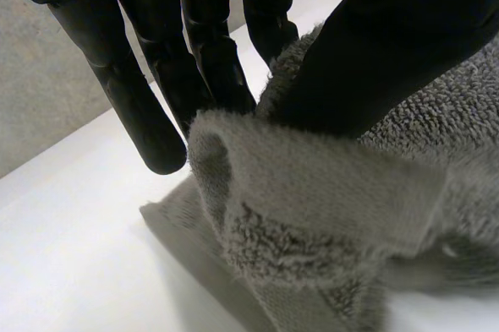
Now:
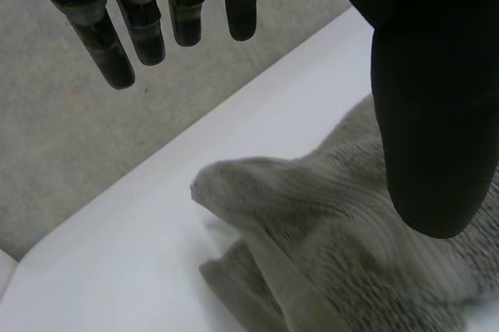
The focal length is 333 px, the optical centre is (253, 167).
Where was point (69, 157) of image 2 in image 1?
[16, 108]
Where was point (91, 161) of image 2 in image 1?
[40, 114]
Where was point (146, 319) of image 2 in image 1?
[92, 260]
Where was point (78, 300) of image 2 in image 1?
[24, 244]
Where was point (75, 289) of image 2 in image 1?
[22, 235]
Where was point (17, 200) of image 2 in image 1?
out of view
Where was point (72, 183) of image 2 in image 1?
[18, 135]
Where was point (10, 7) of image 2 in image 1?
out of view
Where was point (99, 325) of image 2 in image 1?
[45, 266]
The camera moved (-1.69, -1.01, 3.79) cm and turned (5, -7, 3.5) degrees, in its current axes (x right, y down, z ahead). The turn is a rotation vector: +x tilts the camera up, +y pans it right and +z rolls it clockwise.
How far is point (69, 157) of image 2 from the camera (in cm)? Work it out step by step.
In image 1: (16, 108)
Lens distortion: small
Without the rotation = (16, 108) rotated by (-5, 7, -3.5) degrees = (72, 153)
Disparity in y = 153 - 157 = -4 px, too small to triangulate
Depth: about 56.9 cm
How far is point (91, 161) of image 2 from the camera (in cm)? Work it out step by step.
In image 1: (40, 114)
Lens distortion: small
Without the rotation = (40, 114) rotated by (-5, 7, -3.5) degrees = (93, 157)
Disparity in y = 157 - 161 = -4 px, too small to triangulate
Depth: about 58.5 cm
